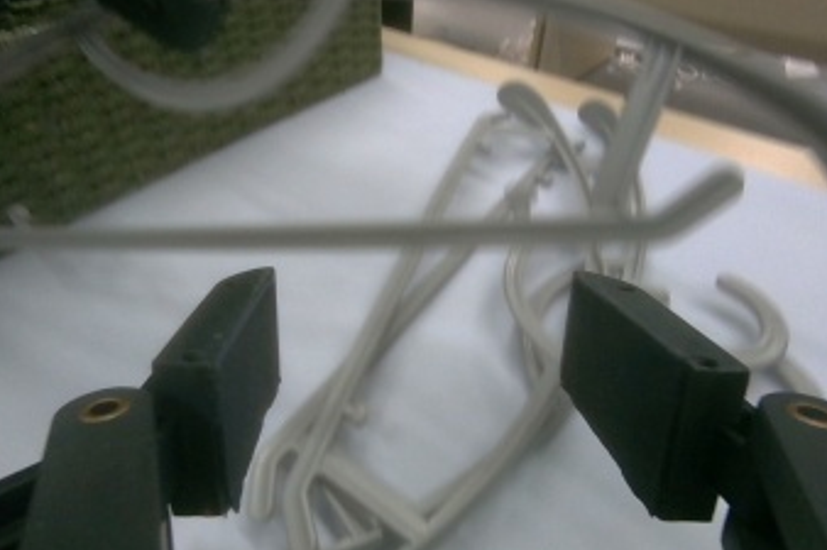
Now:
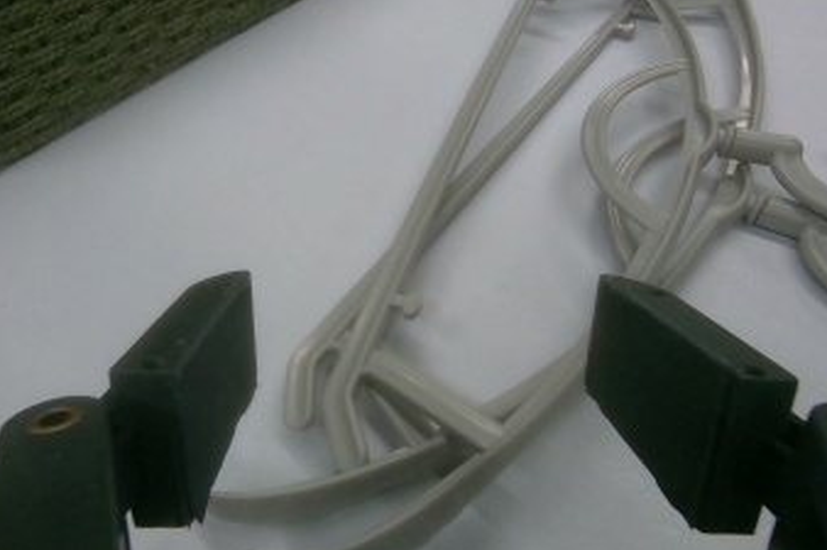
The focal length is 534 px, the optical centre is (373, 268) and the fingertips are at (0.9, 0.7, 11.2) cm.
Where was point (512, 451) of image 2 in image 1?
[435, 542]
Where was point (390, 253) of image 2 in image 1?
[343, 366]
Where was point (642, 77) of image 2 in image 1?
[555, 216]
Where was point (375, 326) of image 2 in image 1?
[329, 431]
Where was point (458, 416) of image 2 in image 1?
[393, 513]
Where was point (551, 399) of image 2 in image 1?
[469, 499]
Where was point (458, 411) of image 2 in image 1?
[393, 509]
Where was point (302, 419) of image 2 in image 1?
[264, 512]
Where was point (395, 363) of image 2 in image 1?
[344, 465]
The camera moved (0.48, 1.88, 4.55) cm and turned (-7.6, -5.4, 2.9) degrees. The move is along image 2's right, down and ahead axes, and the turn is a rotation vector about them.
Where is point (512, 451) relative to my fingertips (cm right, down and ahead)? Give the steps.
Match in image 1: (435, 542)
Lens distortion: small
Corrected for the turn = (435, 542) rotated by (7.6, 5.4, -2.9) degrees = (493, 457)
Shift in x = 493 - 512 = -19 px
Pixels from centre = 493 - 373 = 120 px
Depth = (focal length * move right - pixels from centre * move ahead) / shift = (534 * 0.48 - 120 * 4.55) / (-19) = (256.32 - 546) / (-19) = -289.68 / (-19) = 15.2 cm
Right of the camera = (x - centre x) * depth / focal length = (512 - 373) * 15.2 / 534 = 4.0 cm
Down from the camera = (y - centre y) * depth / focal length = (451 - 268) * 15.2 / 534 = 5.2 cm
Offset = (right, down, depth) - fingertips = (4.0, 5.2, 15.2) - (0.9, 0.7, 11.2) = (3.1, 4.5, 4.0) cm
If I closed now, would that point be between the fingertips? no
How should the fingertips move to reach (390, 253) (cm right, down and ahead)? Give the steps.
Match in image 1: (343, 366)
Lens distortion: small
Corrected for the turn = (343, 366) rotated by (7.6, 5.4, -2.9) degrees = (397, 294)
Shift in y = 294 - 253 = 41 px
Pixels from centre = 294 - 268 = 26 px
Depth = (focal length * move down - pixels from centre * move ahead) / shift = (534 * 1.88 - 26 * 4.55) / 41 = (1003.92 - 118.3) / 41 = 885.62 / 41 = 21.6 cm
Right of the camera = (x - centre x) * depth / focal length = (390 - 373) * 21.6 / 534 = 0.7 cm
Down from the camera = (y - centre y) * depth / focal length = (253 - 268) * 21.6 / 534 = -0.6 cm
Offset = (right, down, depth) - fingertips = (0.7, -0.6, 21.6) - (0.9, 0.7, 11.2) = (-0.2, -1.3, 10.4) cm
If I closed now, would that point be between the fingertips? no
